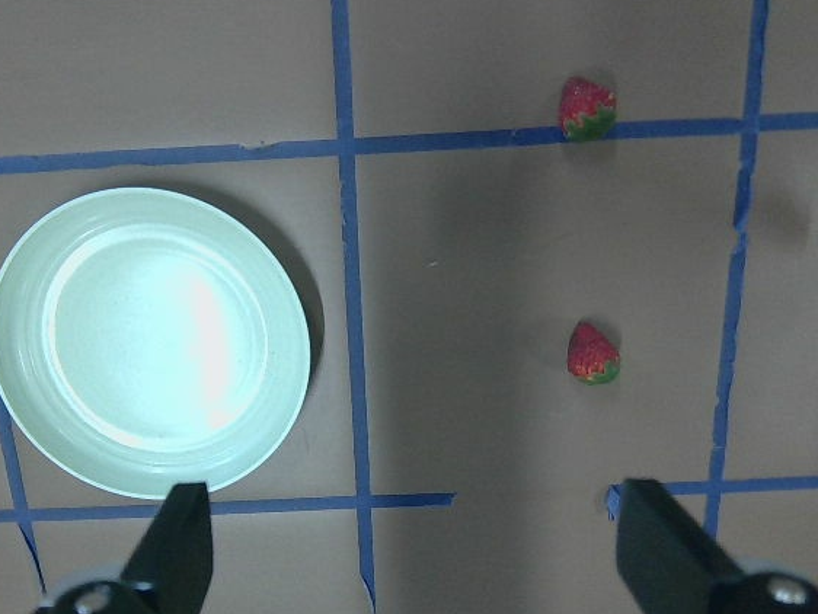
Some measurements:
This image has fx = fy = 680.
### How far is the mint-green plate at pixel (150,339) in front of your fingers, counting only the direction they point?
274 mm

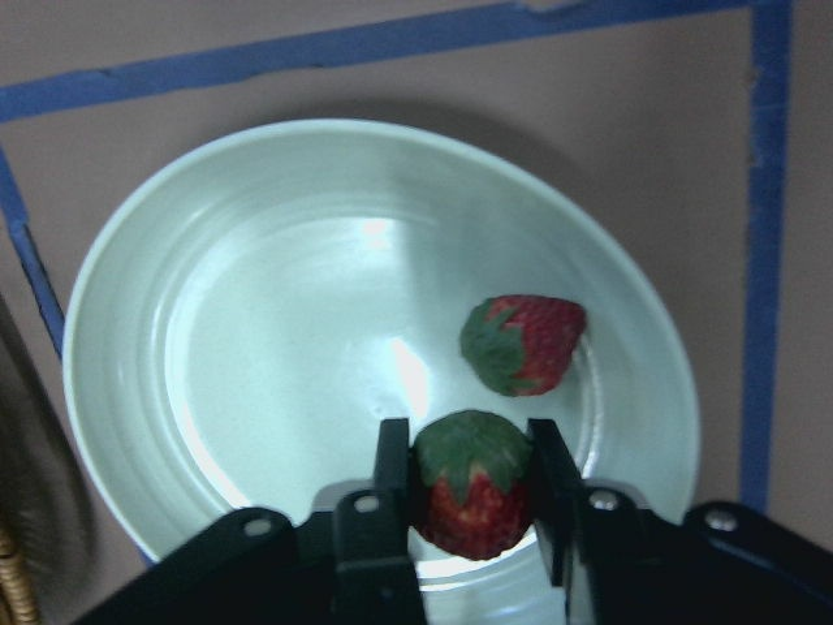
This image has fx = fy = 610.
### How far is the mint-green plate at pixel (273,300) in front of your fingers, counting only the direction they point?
47 mm

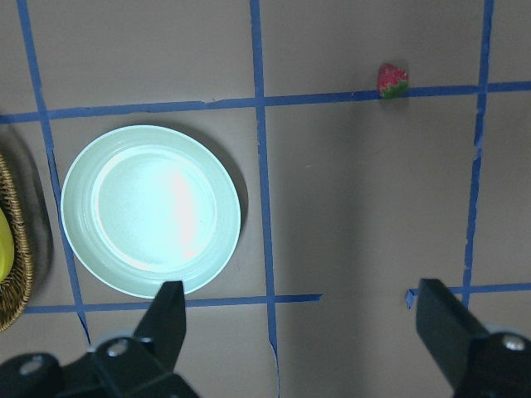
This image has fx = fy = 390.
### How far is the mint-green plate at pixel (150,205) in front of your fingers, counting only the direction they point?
281 mm

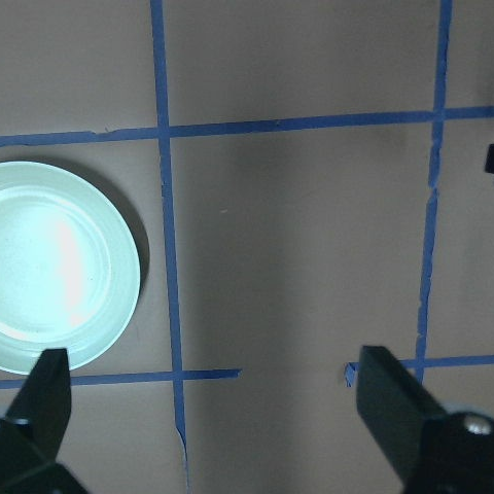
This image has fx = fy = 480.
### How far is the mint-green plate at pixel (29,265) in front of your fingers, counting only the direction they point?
283 mm

